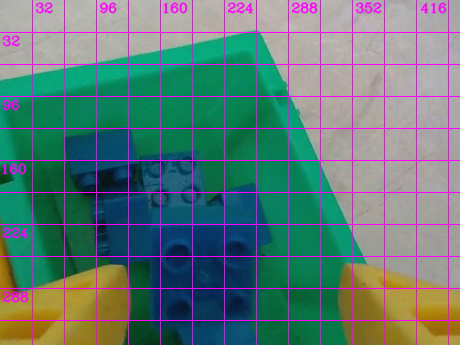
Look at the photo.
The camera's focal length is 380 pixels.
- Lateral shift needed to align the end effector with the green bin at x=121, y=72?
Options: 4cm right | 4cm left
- 4cm left
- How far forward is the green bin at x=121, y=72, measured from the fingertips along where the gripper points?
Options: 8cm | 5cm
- 8cm
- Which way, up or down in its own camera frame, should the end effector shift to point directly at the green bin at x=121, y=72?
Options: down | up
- up
